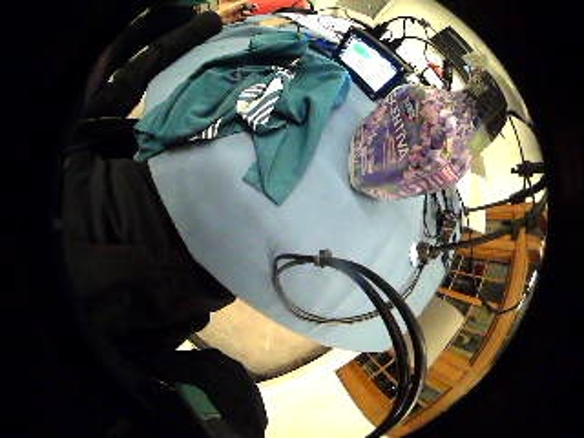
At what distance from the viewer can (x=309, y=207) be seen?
168 mm

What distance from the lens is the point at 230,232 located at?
0.493 feet

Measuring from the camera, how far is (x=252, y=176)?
6.07 inches

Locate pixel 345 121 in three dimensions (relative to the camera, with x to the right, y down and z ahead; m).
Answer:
(0.076, -0.138, 0.189)

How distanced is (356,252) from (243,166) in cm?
18.0

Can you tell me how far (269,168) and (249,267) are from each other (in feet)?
0.38

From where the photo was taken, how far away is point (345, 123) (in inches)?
7.41

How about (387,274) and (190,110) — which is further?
(387,274)

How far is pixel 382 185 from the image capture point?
4.98 inches

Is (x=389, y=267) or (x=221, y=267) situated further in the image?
(x=389, y=267)

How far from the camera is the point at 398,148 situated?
0.10 m

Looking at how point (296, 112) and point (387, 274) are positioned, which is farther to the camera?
point (387, 274)

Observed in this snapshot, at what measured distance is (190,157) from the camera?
142 mm

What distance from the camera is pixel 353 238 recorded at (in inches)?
6.96

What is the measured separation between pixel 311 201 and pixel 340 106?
6.59 inches

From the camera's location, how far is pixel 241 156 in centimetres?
15.5

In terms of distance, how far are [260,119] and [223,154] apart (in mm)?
59

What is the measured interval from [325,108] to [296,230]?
148 millimetres

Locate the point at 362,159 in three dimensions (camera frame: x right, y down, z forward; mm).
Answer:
(79, -61, 155)

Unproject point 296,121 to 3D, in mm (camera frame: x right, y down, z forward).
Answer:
(0, -105, 150)

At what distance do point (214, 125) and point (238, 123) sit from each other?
0.097 feet
